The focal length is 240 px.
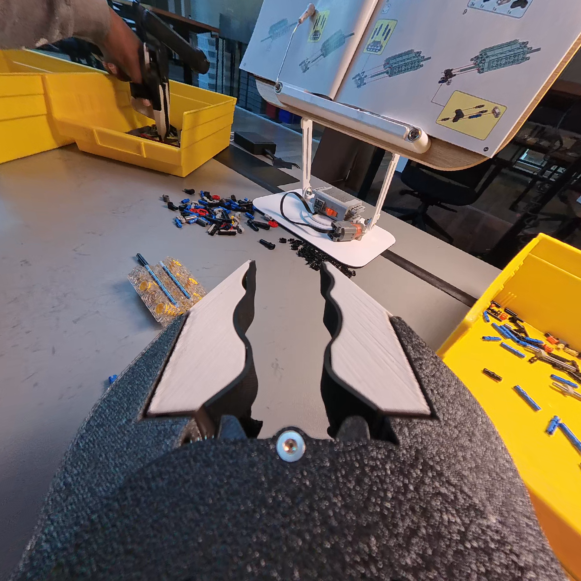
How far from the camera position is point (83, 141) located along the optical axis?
0.411 metres

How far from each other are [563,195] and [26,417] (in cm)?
220.8

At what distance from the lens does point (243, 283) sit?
11.5 centimetres

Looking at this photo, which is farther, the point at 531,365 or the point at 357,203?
the point at 357,203

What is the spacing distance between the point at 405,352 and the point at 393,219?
494mm

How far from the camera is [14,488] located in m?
0.128

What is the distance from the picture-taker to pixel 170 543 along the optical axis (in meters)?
0.040

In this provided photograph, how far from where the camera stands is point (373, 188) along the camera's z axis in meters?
2.714

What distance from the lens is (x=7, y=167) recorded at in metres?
0.348

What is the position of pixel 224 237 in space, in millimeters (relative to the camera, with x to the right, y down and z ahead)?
(-91, -74, 336)

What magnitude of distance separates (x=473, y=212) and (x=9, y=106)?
3.703m

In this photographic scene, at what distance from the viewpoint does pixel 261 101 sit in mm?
4598

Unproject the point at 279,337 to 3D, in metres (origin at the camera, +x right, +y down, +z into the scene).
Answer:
(-0.011, 0.045, 0.233)

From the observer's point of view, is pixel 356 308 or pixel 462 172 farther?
pixel 462 172

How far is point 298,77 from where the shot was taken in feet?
1.020

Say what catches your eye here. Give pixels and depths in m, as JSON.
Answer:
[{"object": "grey table", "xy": [63, 226], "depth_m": 0.283}, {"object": "grey motor", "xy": [346, 231], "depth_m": 0.370}, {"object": "instruction board", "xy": [408, 63], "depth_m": 0.248}]

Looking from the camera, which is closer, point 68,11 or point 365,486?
point 365,486

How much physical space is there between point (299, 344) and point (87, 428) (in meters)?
0.183
